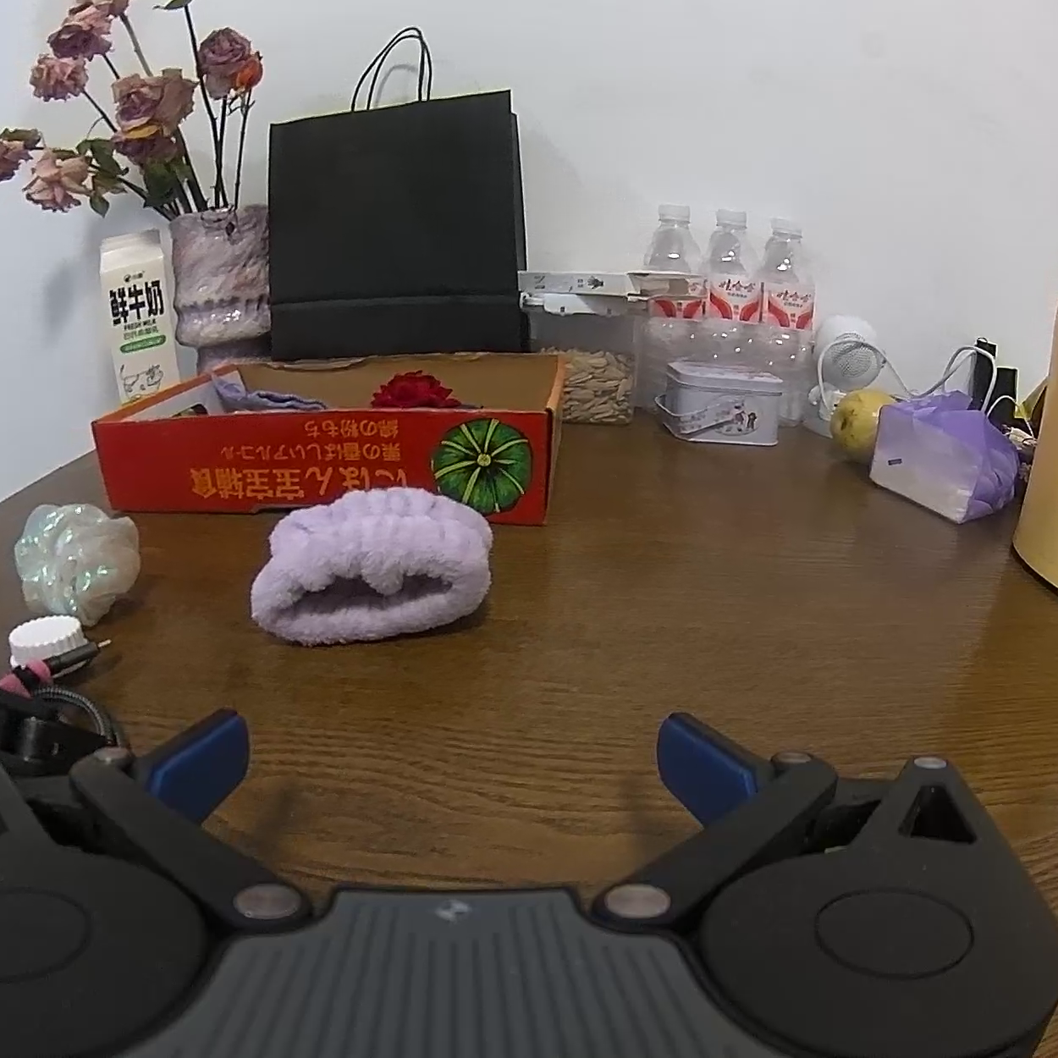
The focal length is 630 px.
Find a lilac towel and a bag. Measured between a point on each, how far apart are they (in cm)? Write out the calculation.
Lilac towel: at (374, 576), depth ≈ 24.1 cm
Bag: at (78, 555), depth ≈ 26.0 cm
Gap in the image plane ≈ 14.9 cm
Depth gap = 26.0 - 24.1 = 1.9 cm
Straight-line distance = √(gap in the image plane² + depth gap²) = √(14.9² + 1.9²) = 15.0 cm
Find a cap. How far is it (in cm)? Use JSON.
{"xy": [44, 640], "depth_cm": 22.7}
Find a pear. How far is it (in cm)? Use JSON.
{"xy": [856, 420], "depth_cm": 45.9}
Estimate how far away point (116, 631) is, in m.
0.279
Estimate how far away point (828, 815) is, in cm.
7.4
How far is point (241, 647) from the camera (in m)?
0.267
